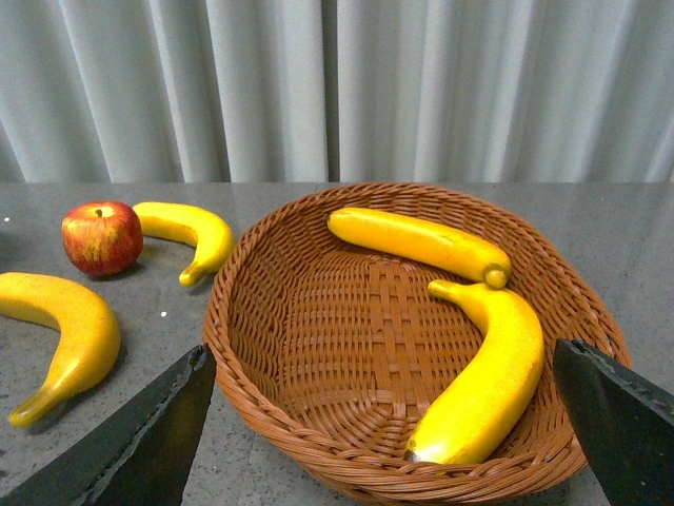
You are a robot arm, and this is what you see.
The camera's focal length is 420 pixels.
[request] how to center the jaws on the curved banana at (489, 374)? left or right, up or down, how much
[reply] right 0.079 m / down 0.109 m
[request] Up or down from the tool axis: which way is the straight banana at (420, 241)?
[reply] down
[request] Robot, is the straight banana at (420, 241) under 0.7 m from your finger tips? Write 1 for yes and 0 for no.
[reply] 1
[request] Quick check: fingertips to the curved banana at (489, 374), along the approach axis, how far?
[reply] 0.100 m
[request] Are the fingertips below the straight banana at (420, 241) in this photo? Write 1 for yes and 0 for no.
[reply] 1
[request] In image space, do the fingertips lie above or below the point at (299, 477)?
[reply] above
